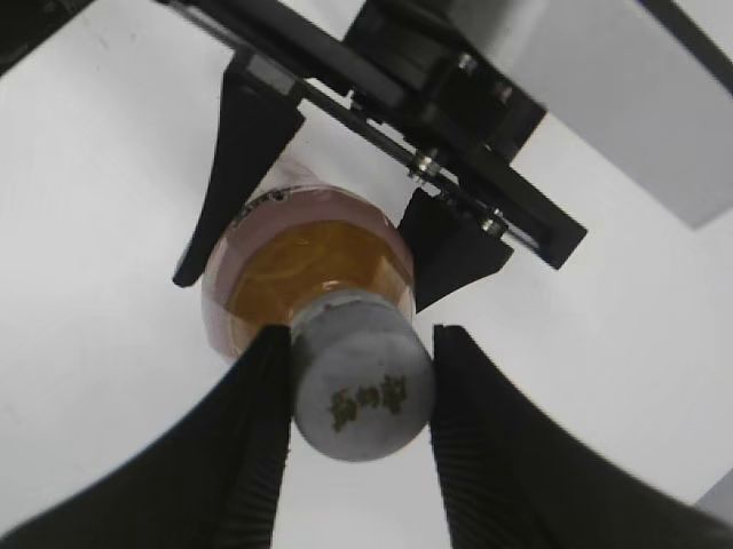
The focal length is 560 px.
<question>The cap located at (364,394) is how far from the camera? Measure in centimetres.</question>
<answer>10.5</answer>
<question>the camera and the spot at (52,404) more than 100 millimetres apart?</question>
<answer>Yep.</answer>
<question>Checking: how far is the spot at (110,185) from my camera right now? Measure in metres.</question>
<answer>0.287</answer>
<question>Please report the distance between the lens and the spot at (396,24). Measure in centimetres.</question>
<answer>14.1</answer>
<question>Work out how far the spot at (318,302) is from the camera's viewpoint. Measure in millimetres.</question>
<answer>118</answer>
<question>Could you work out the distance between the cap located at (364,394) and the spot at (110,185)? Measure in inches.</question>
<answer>9.1</answer>
